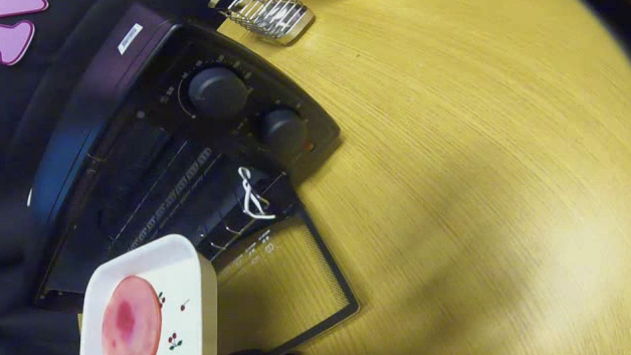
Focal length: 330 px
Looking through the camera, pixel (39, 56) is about 46.3 centimetres away.
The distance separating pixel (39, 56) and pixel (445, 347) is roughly 81.8 centimetres.
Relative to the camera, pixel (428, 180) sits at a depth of 25.8 centimetres.
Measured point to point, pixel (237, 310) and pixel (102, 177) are 20.8 centimetres apart.
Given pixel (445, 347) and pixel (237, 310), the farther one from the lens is pixel (237, 310).
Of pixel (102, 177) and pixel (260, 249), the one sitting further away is pixel (260, 249).
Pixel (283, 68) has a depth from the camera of 41.3 centimetres.
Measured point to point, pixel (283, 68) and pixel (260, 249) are 26.5 centimetres apart.
